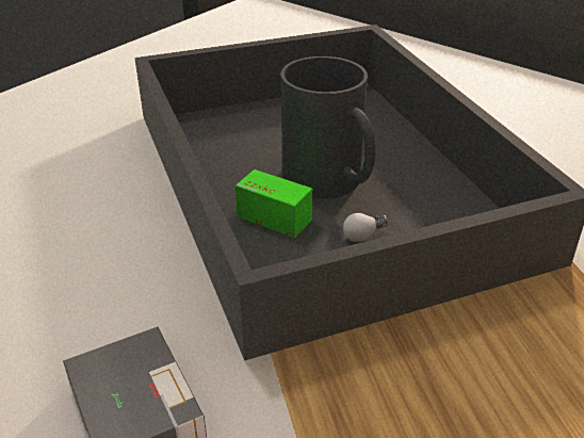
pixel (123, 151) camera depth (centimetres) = 74.6
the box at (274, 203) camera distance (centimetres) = 60.7
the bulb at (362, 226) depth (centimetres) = 59.6
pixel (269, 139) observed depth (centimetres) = 76.0
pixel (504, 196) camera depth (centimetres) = 64.2
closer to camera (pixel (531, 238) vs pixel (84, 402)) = pixel (84, 402)
